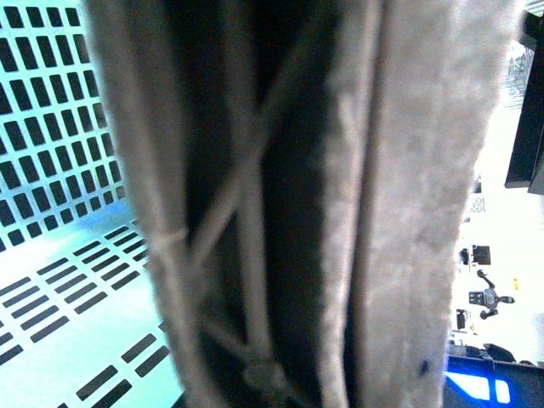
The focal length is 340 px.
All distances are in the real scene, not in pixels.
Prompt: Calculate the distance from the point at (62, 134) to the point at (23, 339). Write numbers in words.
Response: Six inches.

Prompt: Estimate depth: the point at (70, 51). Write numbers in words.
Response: Ten inches.

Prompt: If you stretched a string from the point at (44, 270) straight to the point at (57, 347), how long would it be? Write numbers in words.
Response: Four inches.

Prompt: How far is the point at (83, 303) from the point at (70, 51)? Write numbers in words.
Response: Seven inches.

